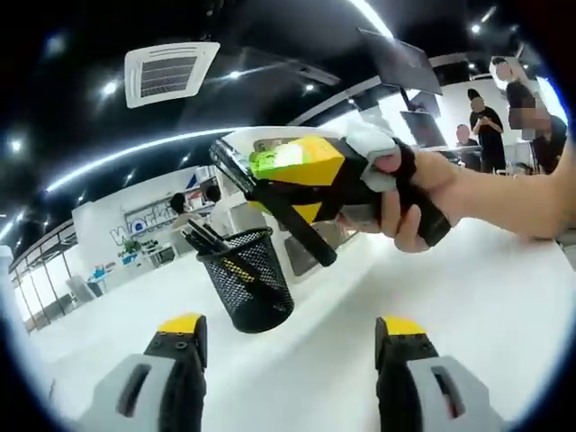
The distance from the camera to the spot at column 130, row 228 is 324.3 centimetres.
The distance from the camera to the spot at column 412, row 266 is 20.4 centimetres.
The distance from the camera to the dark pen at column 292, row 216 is 9.1 centimetres.
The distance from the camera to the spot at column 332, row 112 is 404.0 centimetres.
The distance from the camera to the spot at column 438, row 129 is 77.7 centimetres.
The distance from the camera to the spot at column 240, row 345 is 16.7 centimetres.
